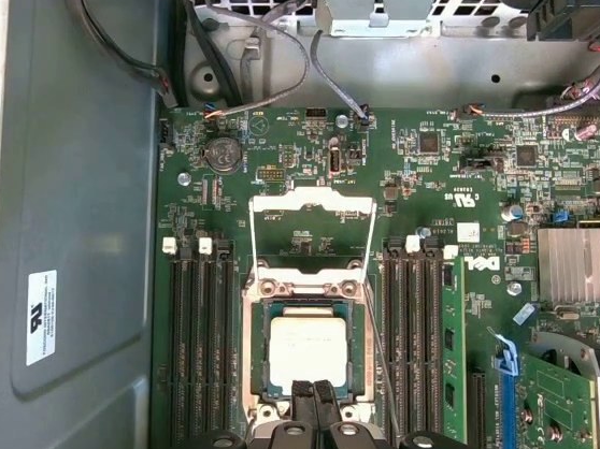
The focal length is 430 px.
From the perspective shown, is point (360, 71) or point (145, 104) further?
point (360, 71)

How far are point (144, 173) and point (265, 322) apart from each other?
0.11 meters

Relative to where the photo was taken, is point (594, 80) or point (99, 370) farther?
point (594, 80)

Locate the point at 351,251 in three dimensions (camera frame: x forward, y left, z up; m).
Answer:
(0.252, -0.030, -0.016)

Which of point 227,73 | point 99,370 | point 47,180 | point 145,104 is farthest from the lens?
point 227,73

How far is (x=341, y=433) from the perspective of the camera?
4.27 inches

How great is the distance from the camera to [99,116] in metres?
0.18

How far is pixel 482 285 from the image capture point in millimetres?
251

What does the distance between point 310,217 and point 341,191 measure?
0.02 m

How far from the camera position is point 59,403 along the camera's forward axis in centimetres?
15.3

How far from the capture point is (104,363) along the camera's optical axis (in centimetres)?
19.1

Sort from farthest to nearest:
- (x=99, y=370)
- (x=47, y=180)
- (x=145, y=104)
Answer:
(x=145, y=104)
(x=99, y=370)
(x=47, y=180)

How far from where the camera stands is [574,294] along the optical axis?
241mm

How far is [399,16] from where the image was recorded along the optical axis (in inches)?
6.99

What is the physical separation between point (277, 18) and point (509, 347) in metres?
0.24

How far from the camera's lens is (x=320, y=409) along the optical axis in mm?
129

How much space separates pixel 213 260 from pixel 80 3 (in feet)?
0.46

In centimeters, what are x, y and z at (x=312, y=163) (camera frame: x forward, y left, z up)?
(25.6, -0.7, 3.6)

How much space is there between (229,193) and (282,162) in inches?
1.45

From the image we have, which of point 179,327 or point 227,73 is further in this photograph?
point 227,73

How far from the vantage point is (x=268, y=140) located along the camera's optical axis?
0.26 meters

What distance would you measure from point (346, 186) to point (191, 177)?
0.09 meters

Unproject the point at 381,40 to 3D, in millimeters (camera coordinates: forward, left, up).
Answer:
(276, -53, 120)
